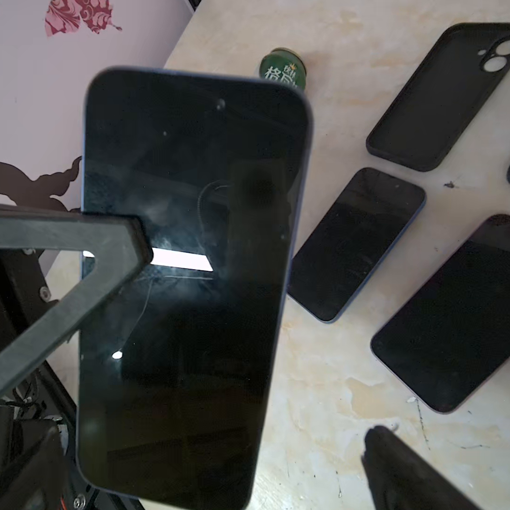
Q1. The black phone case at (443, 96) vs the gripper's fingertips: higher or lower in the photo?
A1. higher

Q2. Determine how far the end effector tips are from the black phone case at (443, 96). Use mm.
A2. 375 millimeters

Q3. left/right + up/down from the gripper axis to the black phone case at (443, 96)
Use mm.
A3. right by 231 millimeters / up by 88 millimeters

